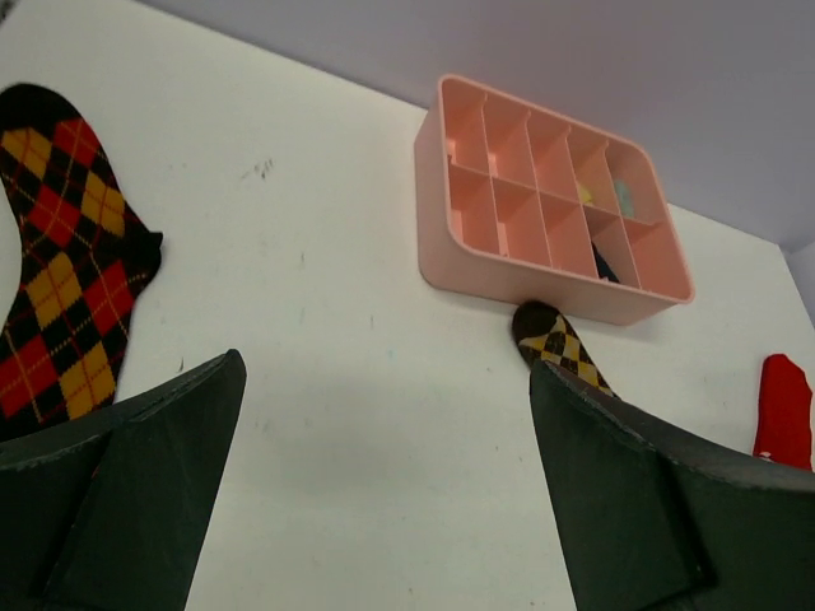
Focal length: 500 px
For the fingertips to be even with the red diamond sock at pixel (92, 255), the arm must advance 18.4 centimetres.
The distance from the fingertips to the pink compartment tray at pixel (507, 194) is 43.1 centimetres.
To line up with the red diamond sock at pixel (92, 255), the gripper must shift left.
